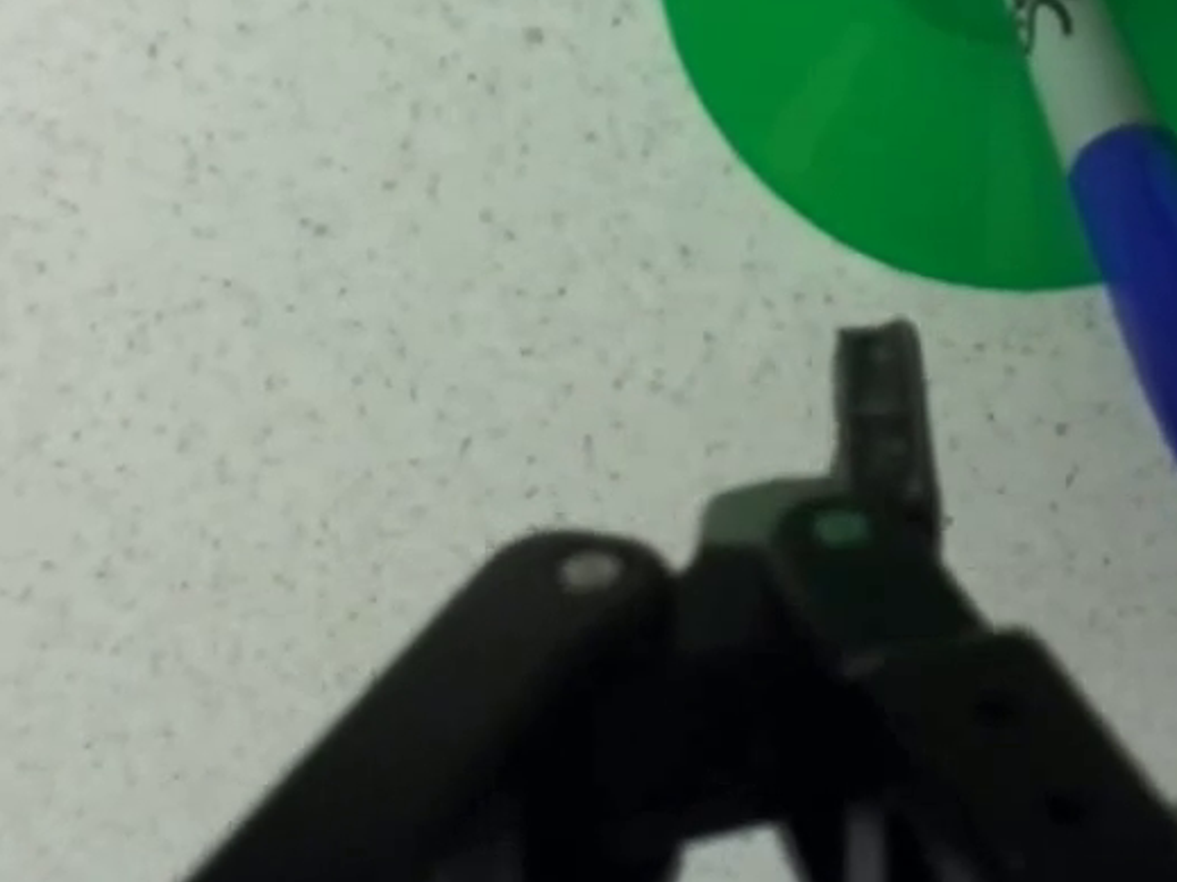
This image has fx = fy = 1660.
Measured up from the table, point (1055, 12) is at 66 millimetres.
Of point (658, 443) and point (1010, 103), point (658, 443) is lower.
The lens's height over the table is 253 millimetres.
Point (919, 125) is 69 millimetres above the table.
